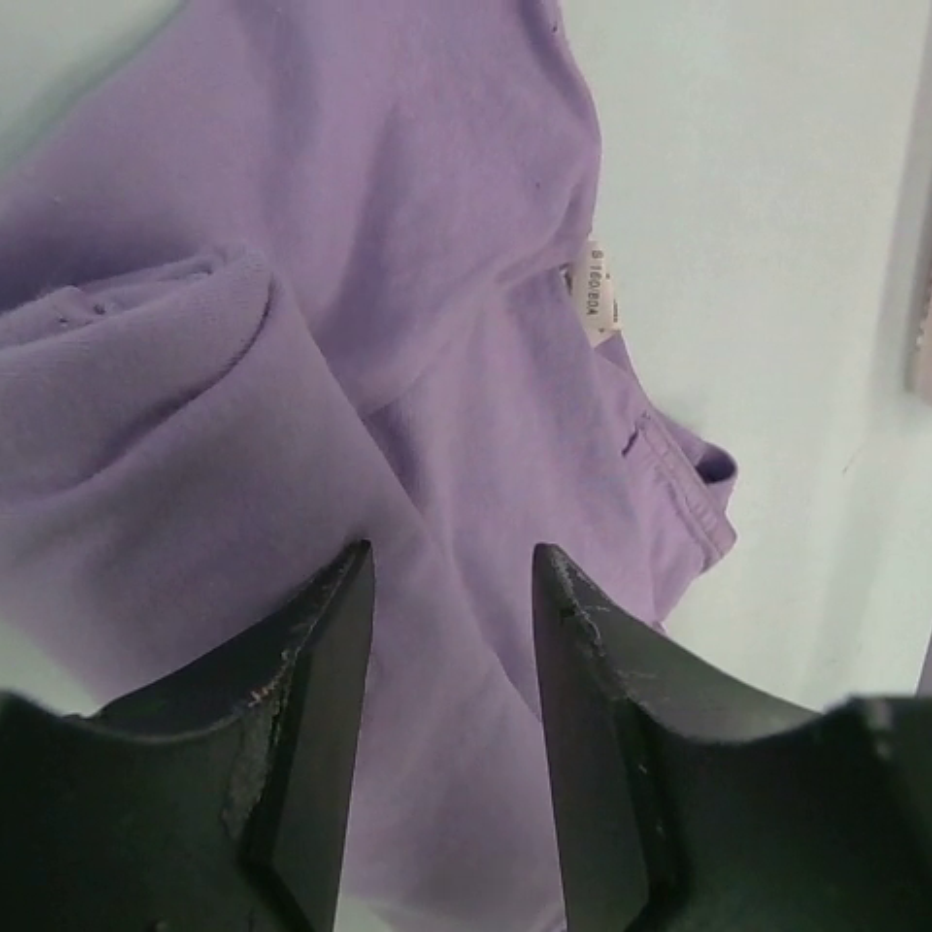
Input: Given the small white label, is the lilac t-shirt located at column 253, row 329 left or right of it in the image?
Output: Left
Input: How does the lilac t-shirt located at column 253, row 329 compare with the small white label in distance from the camera? Answer farther or closer.
Output: Closer
